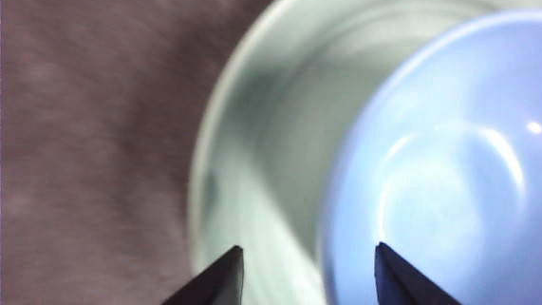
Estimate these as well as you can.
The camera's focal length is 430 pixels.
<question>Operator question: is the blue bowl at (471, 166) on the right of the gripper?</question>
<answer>Yes</answer>
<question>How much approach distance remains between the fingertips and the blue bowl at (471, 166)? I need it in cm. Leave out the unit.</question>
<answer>6</answer>
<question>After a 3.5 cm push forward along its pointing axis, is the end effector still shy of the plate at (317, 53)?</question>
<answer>Yes</answer>
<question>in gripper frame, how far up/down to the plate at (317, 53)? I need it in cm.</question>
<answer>up by 5</answer>
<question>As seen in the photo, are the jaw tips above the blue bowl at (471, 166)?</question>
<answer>No</answer>
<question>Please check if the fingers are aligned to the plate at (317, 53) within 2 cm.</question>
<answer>No</answer>
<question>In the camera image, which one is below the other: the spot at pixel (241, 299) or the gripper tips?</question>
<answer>The spot at pixel (241, 299)</answer>
